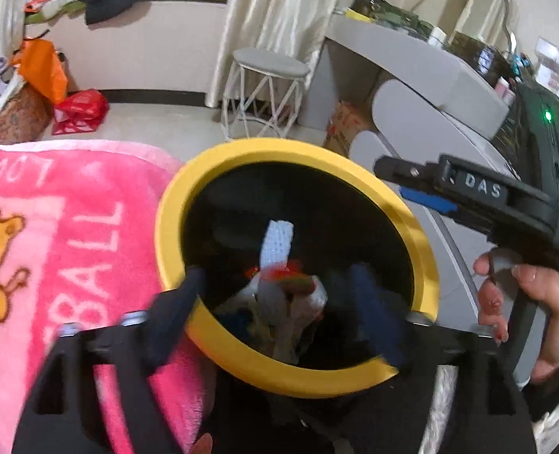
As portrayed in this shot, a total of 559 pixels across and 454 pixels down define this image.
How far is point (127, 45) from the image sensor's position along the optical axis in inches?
33.73

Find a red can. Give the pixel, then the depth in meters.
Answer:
[281,274], 0.324 meters

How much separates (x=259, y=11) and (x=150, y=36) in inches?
23.46

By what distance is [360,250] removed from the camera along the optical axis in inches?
12.14

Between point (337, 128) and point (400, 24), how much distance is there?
2.156 ft

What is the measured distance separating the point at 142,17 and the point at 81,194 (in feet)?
4.238

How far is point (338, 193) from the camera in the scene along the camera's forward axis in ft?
1.012

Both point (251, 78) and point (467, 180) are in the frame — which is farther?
point (251, 78)

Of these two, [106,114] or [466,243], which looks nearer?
[466,243]

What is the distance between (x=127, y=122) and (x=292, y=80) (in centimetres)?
88.4

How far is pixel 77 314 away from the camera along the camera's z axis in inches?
4.85

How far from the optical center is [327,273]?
353mm

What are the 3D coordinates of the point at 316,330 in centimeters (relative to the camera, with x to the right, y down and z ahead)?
(5.8, 16.1, 35.5)

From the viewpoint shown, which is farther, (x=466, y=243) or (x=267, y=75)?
(x=267, y=75)

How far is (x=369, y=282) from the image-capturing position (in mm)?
98

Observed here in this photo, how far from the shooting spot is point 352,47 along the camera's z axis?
29.96 inches

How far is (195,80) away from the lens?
1.137m

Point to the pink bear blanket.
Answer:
(54, 242)

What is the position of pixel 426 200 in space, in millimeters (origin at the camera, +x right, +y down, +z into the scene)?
(133, -22, 192)
